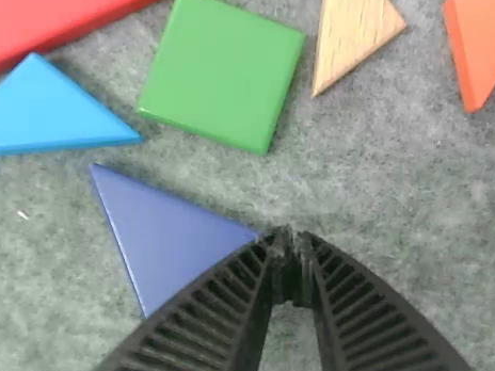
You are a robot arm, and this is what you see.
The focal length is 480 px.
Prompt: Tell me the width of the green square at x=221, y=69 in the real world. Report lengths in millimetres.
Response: About 35mm.

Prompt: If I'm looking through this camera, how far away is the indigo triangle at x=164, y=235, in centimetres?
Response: About 12.2cm.

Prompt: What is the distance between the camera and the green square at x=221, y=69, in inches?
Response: About 5.0in.

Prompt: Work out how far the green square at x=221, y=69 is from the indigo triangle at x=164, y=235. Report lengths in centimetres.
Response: About 4.5cm.

